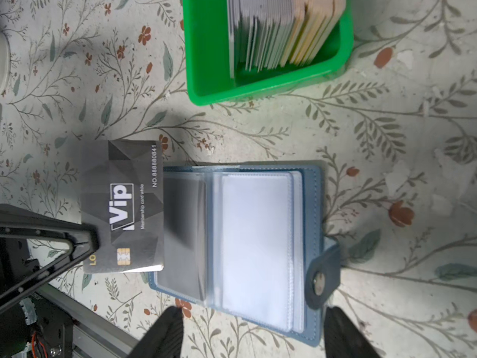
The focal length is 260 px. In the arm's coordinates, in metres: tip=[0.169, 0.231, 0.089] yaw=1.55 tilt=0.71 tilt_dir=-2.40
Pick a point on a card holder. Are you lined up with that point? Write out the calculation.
Card holder: at (260, 204)
Where the gripper would land if it went straight down: (311, 266)
Offset right in the picture ≈ -0.033 m
Offset up in the picture ≈ 0.034 m
Picture right, in the arm's axes = (cos(yaw), sin(yaw)) = (cos(1.55), sin(1.55)) = (0.021, 1.000)
Picture up, in the arm's axes = (-sin(yaw), cos(yaw)) = (-1.000, 0.021)
Move = offset right * picture right + offset up * picture up = -0.033 * (0.021, 1.000) + 0.034 * (-1.000, 0.021) = (-0.035, -0.032) m
Target = tip + move = (0.169, 0.231) + (-0.035, -0.032) = (0.134, 0.199) m
Distance to move = sqrt((-0.035)^2 + (-0.032)^2) = 0.047 m
Lined up (within 0.02 m)? 0.047 >= 0.02, so no
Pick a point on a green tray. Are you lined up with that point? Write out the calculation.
Green tray: at (199, 6)
Where the gripper would land if it went straight down: (311, 266)
Offset right in the picture ≈ -0.058 m
Offset up in the picture ≈ 0.150 m
Picture right, in the arm's axes = (cos(yaw), sin(yaw)) = (cos(1.55), sin(1.55)) = (0.021, 1.000)
Picture up, in the arm's axes = (-sin(yaw), cos(yaw)) = (-1.000, 0.021)
Move = offset right * picture right + offset up * picture up = -0.058 * (0.021, 1.000) + 0.150 * (-1.000, 0.021) = (-0.151, -0.055) m
Target = tip + move = (0.169, 0.231) + (-0.151, -0.055) = (0.018, 0.176) m
Distance to move = sqrt((-0.151)^2 + (-0.055)^2) = 0.161 m
Lined up (within 0.02 m)? 0.161 >= 0.02, so no
